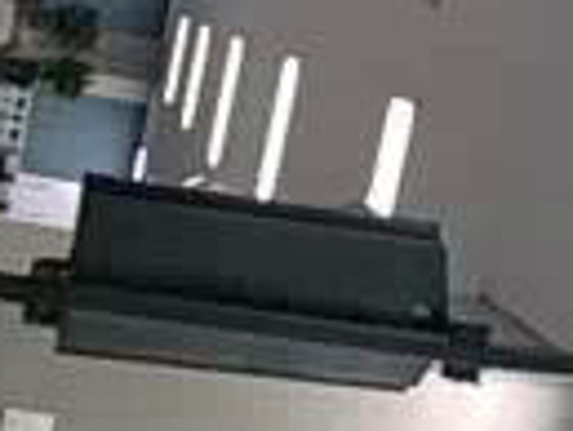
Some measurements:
In this image, the depth of the point at (122, 291) is roughly 1.62 m.
The nearer to the camera, of the point at (73, 331) and the point at (446, 166), is the point at (73, 331).
From the point at (282, 362) to the point at (446, 166) it is 2.28 m.
The segment joining the point at (122, 291) and the point at (73, 331) has a length of 0.13 m.
Of the pair the point at (126, 415) and the point at (282, 362), the one farther out is the point at (126, 415).
The actual distance between the point at (64, 326) and the point at (64, 375) is close to 0.72 m.
